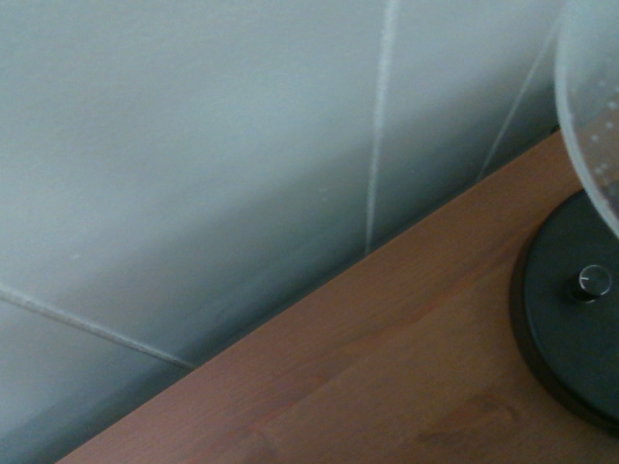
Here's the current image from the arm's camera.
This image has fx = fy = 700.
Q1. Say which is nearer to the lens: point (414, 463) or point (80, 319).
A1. point (80, 319)

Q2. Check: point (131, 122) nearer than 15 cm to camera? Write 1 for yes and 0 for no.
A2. 0

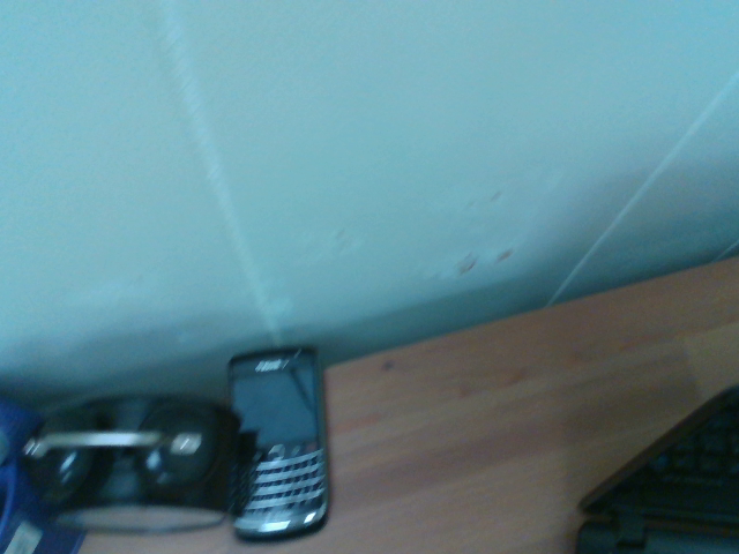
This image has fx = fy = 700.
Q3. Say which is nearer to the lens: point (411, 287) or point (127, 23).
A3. point (127, 23)

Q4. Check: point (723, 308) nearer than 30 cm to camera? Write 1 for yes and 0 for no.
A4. 0

